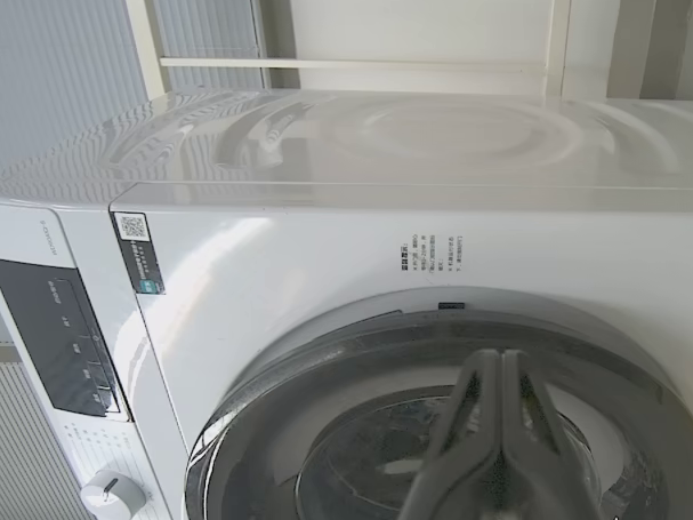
How far is the spot at pixel column 392, row 293 away from the spot at pixel column 578, row 16 in centimeters? Roughly is fine.
Answer:
86
What's the camera depth reading for the spot at pixel column 209, row 263 in centimeters? Roughly is fine.
Answer:
43
Which is further off, the spot at pixel column 158, row 196 or the spot at pixel column 590, row 369?
Answer:
spot at pixel column 158, row 196
I need to know if the spot at pixel column 525, row 48 is closer than 160 cm to the camera.
Answer:
Yes
Figure out whether the spot at pixel column 578, row 16 or the spot at pixel column 585, row 153 is nearer the camera.
Answer:
spot at pixel column 585, row 153
